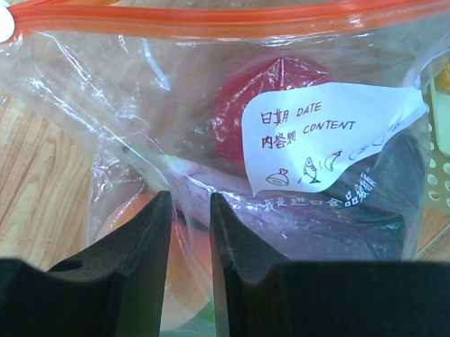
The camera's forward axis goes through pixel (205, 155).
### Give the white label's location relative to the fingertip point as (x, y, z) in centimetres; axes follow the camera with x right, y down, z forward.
(4.9, -2.8, 0.0)

